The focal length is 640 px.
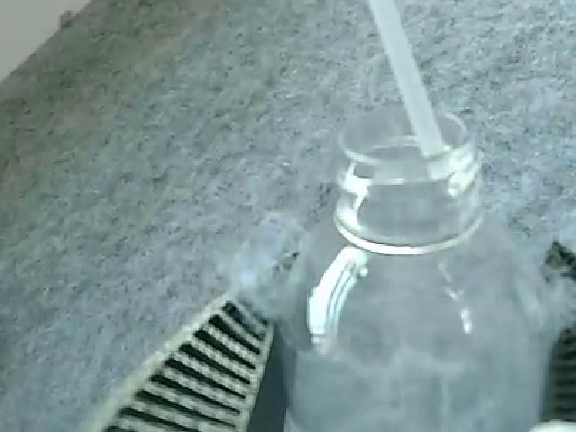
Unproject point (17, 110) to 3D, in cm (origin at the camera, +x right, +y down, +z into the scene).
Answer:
(-17.2, -6.8, 42.6)

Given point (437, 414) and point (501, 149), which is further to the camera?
point (501, 149)

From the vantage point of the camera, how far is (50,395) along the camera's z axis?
0.272 m

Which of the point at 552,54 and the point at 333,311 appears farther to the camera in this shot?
the point at 552,54

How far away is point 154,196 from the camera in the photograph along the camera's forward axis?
0.318 metres

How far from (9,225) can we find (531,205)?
266mm

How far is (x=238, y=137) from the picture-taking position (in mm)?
318

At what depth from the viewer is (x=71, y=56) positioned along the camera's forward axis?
17.37 inches

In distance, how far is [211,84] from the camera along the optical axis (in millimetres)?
355

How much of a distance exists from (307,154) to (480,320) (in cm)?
19.8

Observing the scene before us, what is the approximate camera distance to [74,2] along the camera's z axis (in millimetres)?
480

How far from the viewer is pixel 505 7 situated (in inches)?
11.43

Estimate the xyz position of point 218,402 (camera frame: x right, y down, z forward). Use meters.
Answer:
(-0.010, 0.026, 0.094)

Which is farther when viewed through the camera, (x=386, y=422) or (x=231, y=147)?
(x=231, y=147)

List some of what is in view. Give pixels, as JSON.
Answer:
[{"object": "clear open bottle", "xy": [401, 297]}]

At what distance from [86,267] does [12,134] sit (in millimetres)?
148

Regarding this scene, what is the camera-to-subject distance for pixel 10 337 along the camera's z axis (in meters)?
0.301

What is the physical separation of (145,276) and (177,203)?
0.038 meters
